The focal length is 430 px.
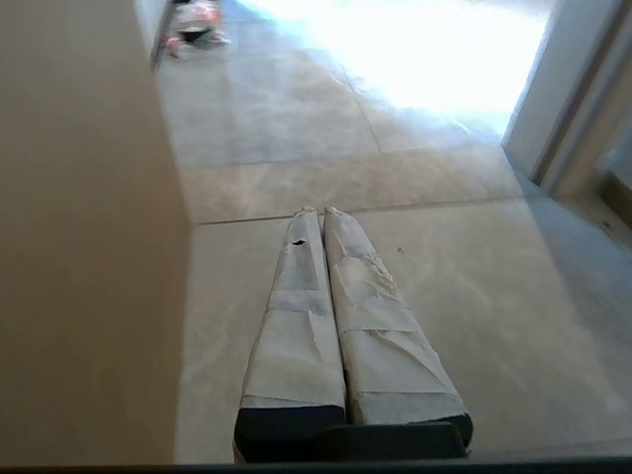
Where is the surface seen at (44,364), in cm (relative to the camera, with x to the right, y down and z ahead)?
(-21.8, 10.2, 32.3)

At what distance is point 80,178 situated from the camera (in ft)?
1.394

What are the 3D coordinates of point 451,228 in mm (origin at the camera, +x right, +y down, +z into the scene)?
(337, -20, 1091)

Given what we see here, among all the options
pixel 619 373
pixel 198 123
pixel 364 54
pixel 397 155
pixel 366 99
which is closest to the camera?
pixel 619 373

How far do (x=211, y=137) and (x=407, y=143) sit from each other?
2.056 feet

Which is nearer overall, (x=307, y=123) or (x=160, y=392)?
(x=160, y=392)

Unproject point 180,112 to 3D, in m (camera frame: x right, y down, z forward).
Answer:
(-0.484, -0.441, 1.482)

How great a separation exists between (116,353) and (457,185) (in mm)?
1006

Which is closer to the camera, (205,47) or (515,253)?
(515,253)

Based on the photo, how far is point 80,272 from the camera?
0.404 m

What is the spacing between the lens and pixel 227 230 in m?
1.064

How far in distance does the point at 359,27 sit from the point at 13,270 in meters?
2.111

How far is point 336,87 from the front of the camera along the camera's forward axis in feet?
5.352

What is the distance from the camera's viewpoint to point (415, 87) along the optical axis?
64.45 inches

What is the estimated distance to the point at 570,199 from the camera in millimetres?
1181

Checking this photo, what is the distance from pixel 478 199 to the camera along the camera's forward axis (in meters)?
1.178

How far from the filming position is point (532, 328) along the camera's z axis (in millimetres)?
890

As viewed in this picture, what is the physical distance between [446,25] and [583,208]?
1344 millimetres

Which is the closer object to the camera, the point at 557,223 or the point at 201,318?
the point at 201,318

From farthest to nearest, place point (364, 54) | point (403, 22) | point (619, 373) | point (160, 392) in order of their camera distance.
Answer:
1. point (403, 22)
2. point (364, 54)
3. point (619, 373)
4. point (160, 392)

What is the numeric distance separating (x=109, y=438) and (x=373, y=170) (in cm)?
99.3

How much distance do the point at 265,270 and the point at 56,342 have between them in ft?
2.092

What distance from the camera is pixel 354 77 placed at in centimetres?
168.7
